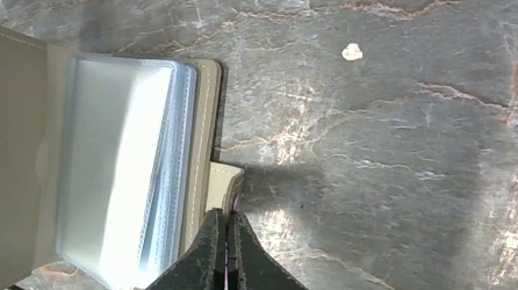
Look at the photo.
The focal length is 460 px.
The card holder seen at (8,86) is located 10 centimeters from the end effector's fingertips.
